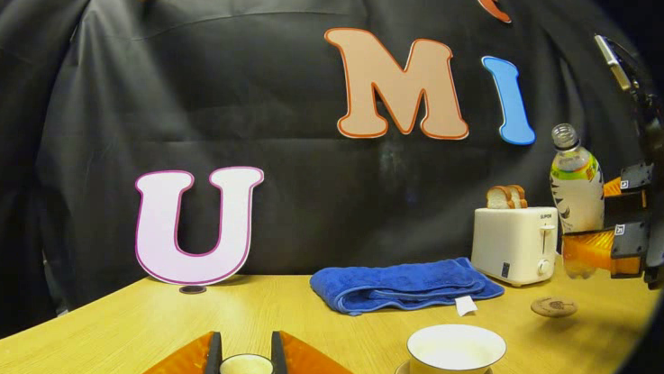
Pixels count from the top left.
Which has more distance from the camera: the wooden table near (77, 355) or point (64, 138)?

Point (64, 138)

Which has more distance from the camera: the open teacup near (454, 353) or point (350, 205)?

Point (350, 205)

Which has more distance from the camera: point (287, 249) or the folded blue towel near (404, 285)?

Point (287, 249)

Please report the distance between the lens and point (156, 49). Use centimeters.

71.0cm

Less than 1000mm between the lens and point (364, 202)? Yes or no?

Yes

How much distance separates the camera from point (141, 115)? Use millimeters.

689mm

